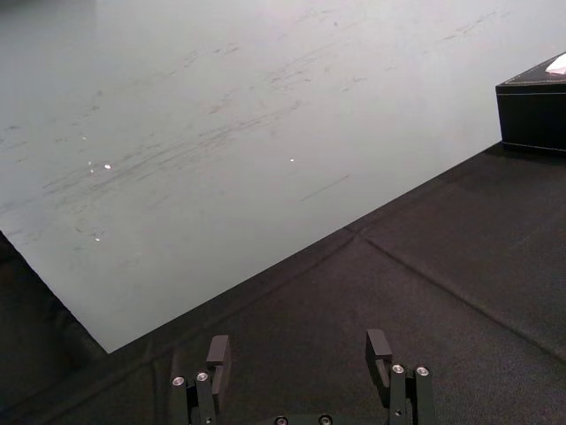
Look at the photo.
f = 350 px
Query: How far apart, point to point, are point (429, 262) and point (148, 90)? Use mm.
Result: 534
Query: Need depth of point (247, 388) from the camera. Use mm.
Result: 378
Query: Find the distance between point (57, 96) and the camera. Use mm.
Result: 580
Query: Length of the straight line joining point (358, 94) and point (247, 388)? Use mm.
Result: 591
